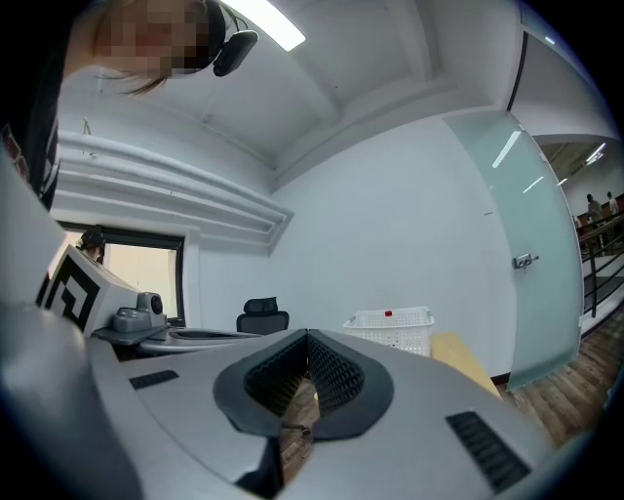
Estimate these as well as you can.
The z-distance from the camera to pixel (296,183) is 6 ft.
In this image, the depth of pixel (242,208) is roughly 5 ft.
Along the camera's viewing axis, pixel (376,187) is 4 ft out.
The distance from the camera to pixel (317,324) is 5 ft.
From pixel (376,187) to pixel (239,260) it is 5 ft.
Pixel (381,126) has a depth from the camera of 4 ft.
